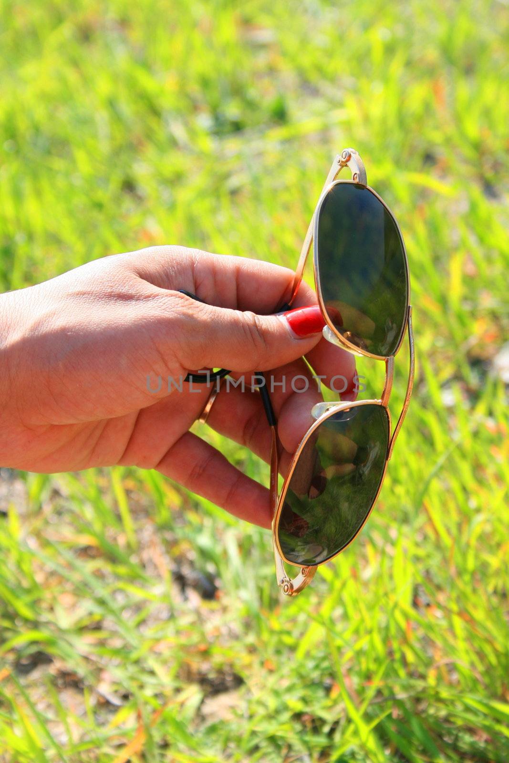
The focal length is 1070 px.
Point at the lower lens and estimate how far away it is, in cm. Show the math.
Position in the image: (334, 484)
Endpoints: (296, 562), (374, 404)
Apparent span = √((374 - 296)² + (562 - 404)²) = 176 px
Real span ≈ 5.3 cm
Depth = focal length × real span / apparent span = 1070 × 5.3 / 176 = 32.2 cm
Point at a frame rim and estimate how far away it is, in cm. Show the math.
Position in the image: (317, 272)
Endpoints: (337, 180), (374, 358)
Apparent span = √((374 - 337)² + (358 - 180)²) = 182 px
Real span ≈ 5.3 cm
Depth = focal length × real span / apparent span = 1070 × 5.3 / 182 = 31.2 cm
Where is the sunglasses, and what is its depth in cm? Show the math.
Position in the image: (357, 329)
Endpoints: (299, 591), (360, 158)
Apparent span = √((360 - 299)² + (591 - 158)²) = 437 px
Real span ≈ 13.1 cm
Depth = focal length × real span / apparent span = 1070 × 13.1 / 437 = 32.1 cm
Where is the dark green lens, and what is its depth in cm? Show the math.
Position in the image: (362, 268)
Endpoints: (346, 182), (379, 355)
Apparent span = √((379 - 346)² + (355 - 182)²) = 176 px
Real span ≈ 5.3 cm
Depth = focal length × real span / apparent span = 1070 × 5.3 / 176 = 32.2 cm
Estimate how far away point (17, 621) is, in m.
0.39
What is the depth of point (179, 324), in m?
0.31
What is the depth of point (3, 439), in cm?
33.6
